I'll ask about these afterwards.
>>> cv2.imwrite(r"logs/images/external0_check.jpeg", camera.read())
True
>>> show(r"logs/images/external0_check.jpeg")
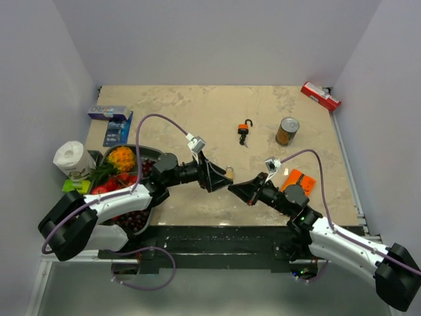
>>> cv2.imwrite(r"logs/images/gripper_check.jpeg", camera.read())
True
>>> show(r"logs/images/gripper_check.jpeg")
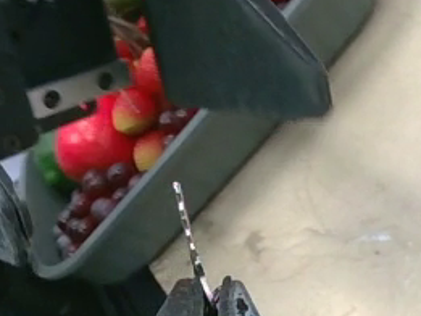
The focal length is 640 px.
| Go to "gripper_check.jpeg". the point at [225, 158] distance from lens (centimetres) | 44.3 |
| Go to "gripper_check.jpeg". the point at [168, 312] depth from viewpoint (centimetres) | 11.6 |
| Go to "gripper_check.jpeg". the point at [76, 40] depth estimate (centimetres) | 21.1 |
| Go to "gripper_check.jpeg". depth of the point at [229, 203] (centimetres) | 45.1 |
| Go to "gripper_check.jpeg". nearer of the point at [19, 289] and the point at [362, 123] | point at [362, 123] |
